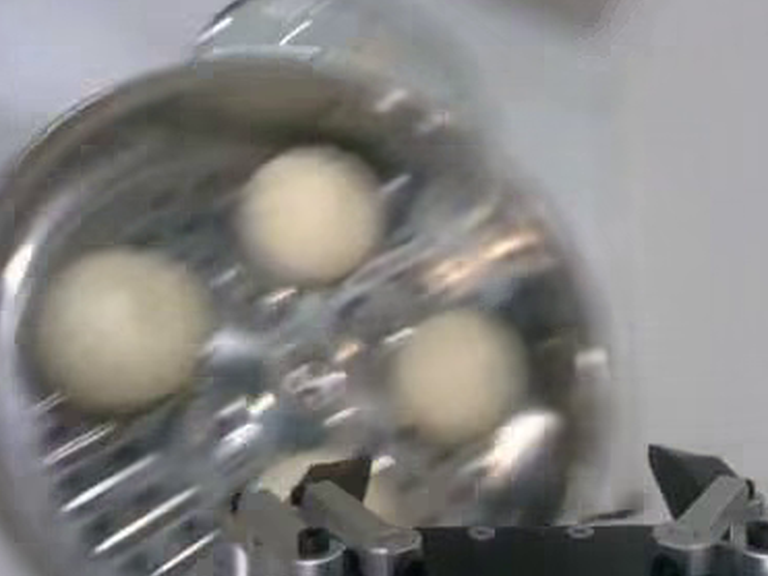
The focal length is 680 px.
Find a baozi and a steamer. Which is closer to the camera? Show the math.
Baozi: at (313, 210), depth ≈ 36.4 cm
Steamer: at (13, 204), depth ≈ 27.7 cm
Compare the depths: 27.7 < 36.4
Closer: steamer
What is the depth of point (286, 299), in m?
0.38
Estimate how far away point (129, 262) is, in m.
0.31
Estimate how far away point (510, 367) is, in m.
0.37
